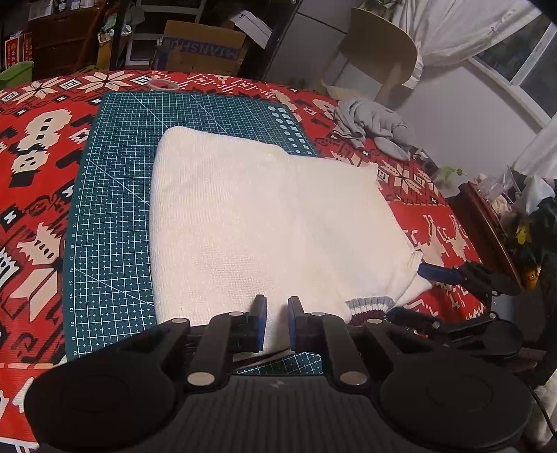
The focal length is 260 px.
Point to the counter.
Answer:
(38, 146)

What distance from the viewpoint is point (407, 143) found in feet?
1.539

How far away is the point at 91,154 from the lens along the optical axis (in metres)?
0.204

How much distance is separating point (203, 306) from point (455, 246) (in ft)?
1.403

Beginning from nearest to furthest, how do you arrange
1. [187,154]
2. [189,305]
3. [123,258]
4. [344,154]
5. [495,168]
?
[189,305]
[123,258]
[187,154]
[344,154]
[495,168]

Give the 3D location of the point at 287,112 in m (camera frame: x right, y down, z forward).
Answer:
(0.014, -0.220, 0.397)

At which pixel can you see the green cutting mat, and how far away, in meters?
(114, 195), 0.194 meters

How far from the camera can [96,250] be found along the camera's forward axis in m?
0.163

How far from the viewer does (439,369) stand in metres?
0.056

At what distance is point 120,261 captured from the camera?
16.8 centimetres

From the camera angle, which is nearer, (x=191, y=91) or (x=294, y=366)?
(x=294, y=366)

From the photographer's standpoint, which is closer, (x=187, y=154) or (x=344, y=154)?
(x=187, y=154)

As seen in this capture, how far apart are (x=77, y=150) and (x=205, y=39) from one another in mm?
1376

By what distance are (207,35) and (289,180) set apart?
1.427 m

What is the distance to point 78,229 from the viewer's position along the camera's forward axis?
16.3 centimetres

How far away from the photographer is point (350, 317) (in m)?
0.195

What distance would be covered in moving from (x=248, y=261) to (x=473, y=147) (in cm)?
131.4

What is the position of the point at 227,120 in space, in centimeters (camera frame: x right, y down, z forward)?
(-6.9, -16.7, 32.0)

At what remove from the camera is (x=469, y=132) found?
0.934 m
